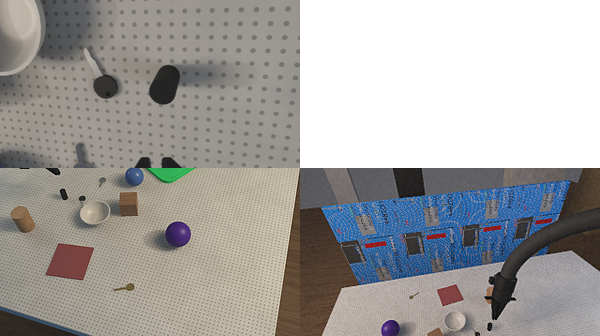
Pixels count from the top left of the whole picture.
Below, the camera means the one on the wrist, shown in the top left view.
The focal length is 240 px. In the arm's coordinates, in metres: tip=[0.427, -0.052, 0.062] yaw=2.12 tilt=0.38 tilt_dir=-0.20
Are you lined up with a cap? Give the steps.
Cap: at (165, 84)
Spot straight below the gripper: (175, 93)
Offset right in the picture ≈ -0.004 m
Offset up in the picture ≈ 0.020 m
Picture right, in the arm's axes = (cos(yaw), sin(yaw)) = (cos(2.12), sin(2.12)) = (-0.522, 0.853)
Picture up, in the arm's axes = (-sin(yaw), cos(yaw)) = (-0.853, -0.522)
Move = offset right × picture right + offset up × picture up = -0.004 × (-0.522, 0.853) + 0.020 × (-0.853, -0.522) = (-0.015, -0.014) m
New position = tip + move = (0.427, -0.052) + (-0.015, -0.014) = (0.412, -0.066) m
Length of the move = √((-0.015)² + (-0.014)²) = 0.021 m
Lined up (within 0.02 m)? 0.021 ≥ 0.02, so no
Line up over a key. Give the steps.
Key: at (102, 79)
Spot straight below the gripper: (175, 93)
Offset right in the picture ≈ -0.059 m
Offset up in the picture ≈ 0.007 m
Picture right, in the arm's axes = (cos(yaw), sin(yaw)) = (cos(2.12), sin(2.12)) = (-0.522, 0.853)
Picture up, in the arm's axes = (-sin(yaw), cos(yaw)) = (-0.853, -0.522)
Move = offset right × picture right + offset up × picture up = -0.059 × (-0.522, 0.853) + 0.007 × (-0.853, -0.522) = (0.025, -0.054) m
New position = tip + move = (0.427, -0.052) + (0.025, -0.054) = (0.452, -0.106) m
Length of the move = √(0.025² + (-0.054)²) = 0.060 m
Lined up to begin with (within 0.02 m)? 0.060 ≥ 0.02, so no
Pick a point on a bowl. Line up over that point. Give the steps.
Bowl: at (9, 20)
Spot straight below the gripper: (175, 93)
Offset right in the picture ≈ -0.139 m
Offset up in the picture ≈ 0.051 m
Picture right, in the arm's axes = (cos(yaw), sin(yaw)) = (cos(2.12), sin(2.12)) = (-0.522, 0.853)
Picture up, in the arm's axes = (-sin(yaw), cos(yaw)) = (-0.853, -0.522)
Move = offset right × picture right + offset up × picture up = -0.139 × (-0.522, 0.853) + 0.051 × (-0.853, -0.522) = (0.029, -0.145) m
New position = tip + move = (0.427, -0.052) + (0.029, -0.145) = (0.456, -0.197) m
Length of the move = √(0.029² + (-0.145)²) = 0.148 m
Lined up to begin with (within 0.02 m)? 0.148 ≥ 0.02, so no
